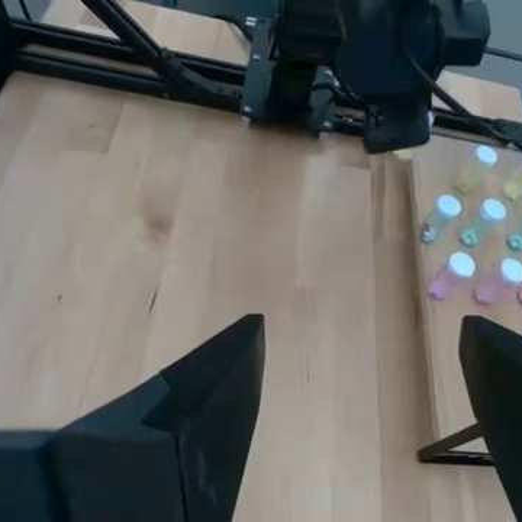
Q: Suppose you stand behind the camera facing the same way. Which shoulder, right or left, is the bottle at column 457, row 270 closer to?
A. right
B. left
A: A
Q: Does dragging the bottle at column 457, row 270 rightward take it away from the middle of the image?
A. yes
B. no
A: A
